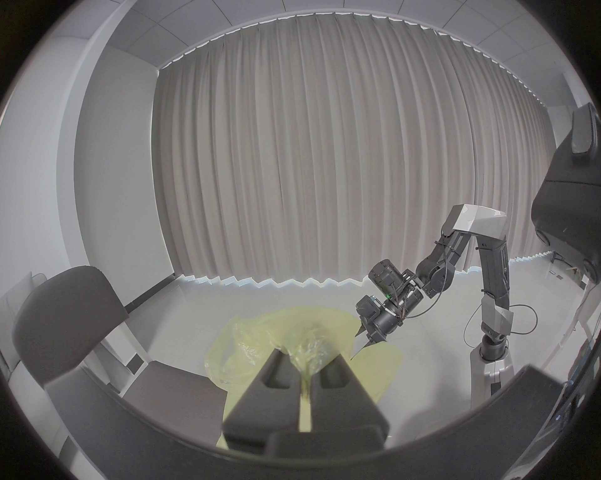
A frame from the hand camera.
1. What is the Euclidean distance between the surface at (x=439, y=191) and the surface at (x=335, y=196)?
97 cm
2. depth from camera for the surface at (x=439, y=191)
114 cm
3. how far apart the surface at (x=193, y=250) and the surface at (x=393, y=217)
206 cm
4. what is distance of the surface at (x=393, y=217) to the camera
126 cm
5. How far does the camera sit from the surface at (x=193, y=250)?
162 cm
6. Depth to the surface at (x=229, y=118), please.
121 cm
